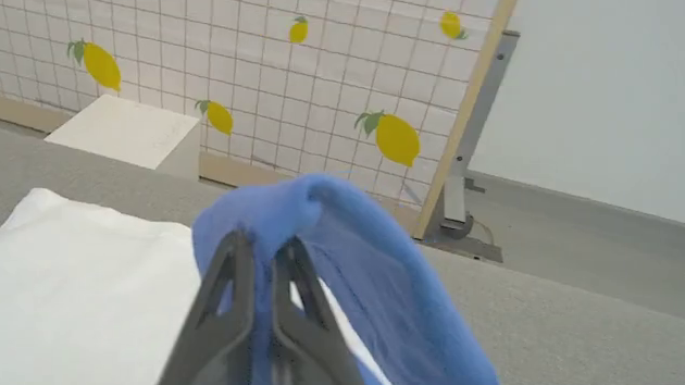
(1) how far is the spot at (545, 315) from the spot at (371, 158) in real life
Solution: Around 58 cm, point to point.
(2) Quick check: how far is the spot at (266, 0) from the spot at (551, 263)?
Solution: Best guess: 71 cm.
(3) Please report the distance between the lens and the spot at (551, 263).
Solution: Somewhere near 109 cm.
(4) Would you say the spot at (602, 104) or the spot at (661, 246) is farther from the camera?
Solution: The spot at (661, 246) is further away.
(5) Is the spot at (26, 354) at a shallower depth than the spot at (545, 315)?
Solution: yes
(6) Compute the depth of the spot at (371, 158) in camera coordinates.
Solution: Roughly 101 cm.
